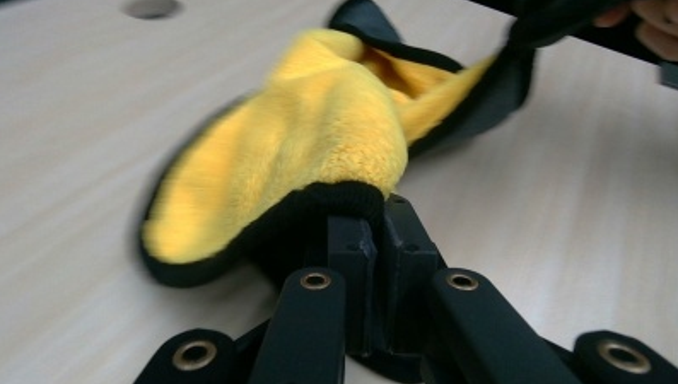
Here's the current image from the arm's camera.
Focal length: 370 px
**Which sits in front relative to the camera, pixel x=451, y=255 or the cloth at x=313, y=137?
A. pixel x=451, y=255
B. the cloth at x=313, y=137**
B. the cloth at x=313, y=137

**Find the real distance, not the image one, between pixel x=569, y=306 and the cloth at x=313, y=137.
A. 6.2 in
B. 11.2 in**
A. 6.2 in

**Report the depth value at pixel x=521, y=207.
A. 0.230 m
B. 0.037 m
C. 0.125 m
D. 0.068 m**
A. 0.230 m

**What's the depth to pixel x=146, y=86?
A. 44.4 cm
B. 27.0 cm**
B. 27.0 cm

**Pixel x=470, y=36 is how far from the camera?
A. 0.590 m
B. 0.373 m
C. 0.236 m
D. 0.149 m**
B. 0.373 m

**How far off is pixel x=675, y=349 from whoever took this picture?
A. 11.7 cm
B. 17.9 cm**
B. 17.9 cm

